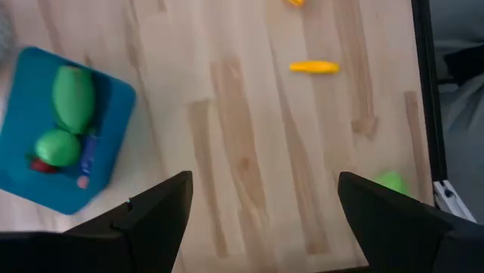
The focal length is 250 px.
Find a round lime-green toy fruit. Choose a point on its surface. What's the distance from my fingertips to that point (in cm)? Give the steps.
Where the fingertips would meet: at (266, 181), depth ~ 11.0 cm
Round lime-green toy fruit: at (57, 146), depth ~ 33.8 cm
Forward = object depth - fingertip depth = 33.8 - 11.0 = 22.8 cm
Right of the fingertips ~ -27.0 cm
Down from the fingertips ~ -0.8 cm
Total distance = sqrt(forward**2 + right**2 + down**2) = sqrt(22.8**2 + (-27.0)**2 + (-0.8)**2) = 35.3 cm
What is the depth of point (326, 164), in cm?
39.1
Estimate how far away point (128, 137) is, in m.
0.385
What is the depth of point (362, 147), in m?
0.388
